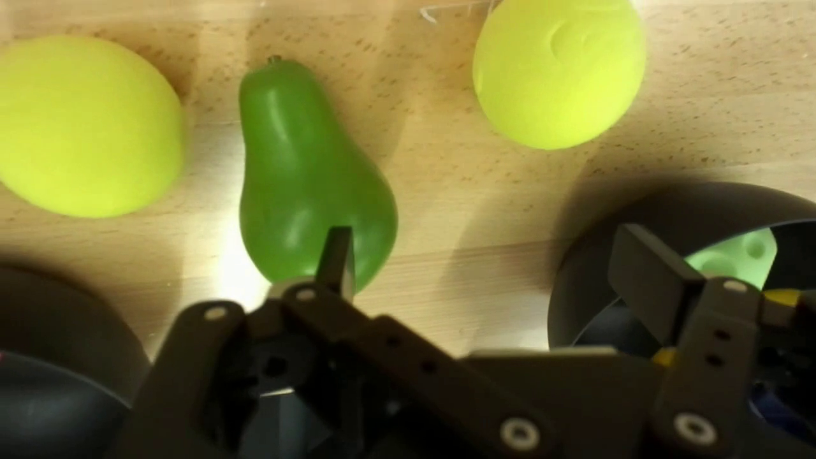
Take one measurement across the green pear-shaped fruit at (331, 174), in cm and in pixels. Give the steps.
True size ≈ 5.0 cm
Edge pixels: (244, 175), (381, 174)
Apparent size = √((381 − 244)² + (175 − 174)²) = 137 px
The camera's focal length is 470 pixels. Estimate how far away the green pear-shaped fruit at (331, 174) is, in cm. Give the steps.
Depth = focal length × true size ÷ apparent size = 470 × 5.0 ÷ 137 = 17.2 cm
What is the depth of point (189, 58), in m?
0.178
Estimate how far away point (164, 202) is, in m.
0.213
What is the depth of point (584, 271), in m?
0.239
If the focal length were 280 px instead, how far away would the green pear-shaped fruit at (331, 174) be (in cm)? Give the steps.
Depth = focal length × true size ÷ apparent size = 280 × 5.0 ÷ 137 = 10.2 cm
